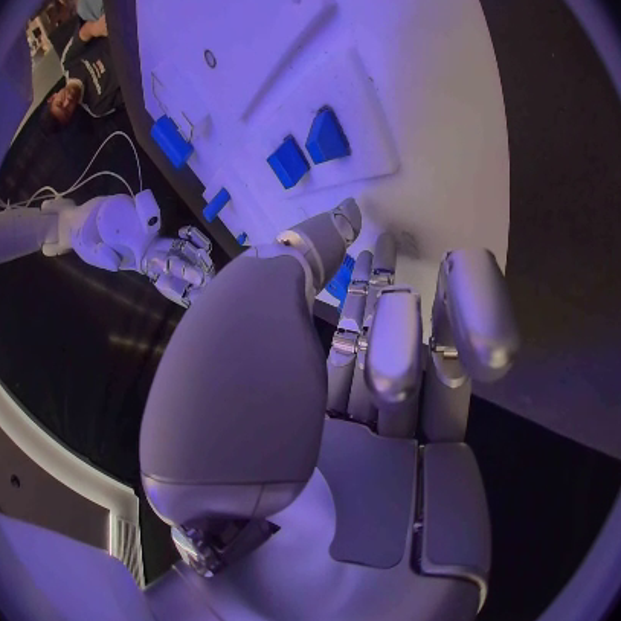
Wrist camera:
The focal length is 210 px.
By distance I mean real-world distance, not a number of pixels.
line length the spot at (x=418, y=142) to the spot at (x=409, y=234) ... 54mm
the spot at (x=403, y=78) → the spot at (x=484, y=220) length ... 72mm
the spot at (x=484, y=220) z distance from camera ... 85mm
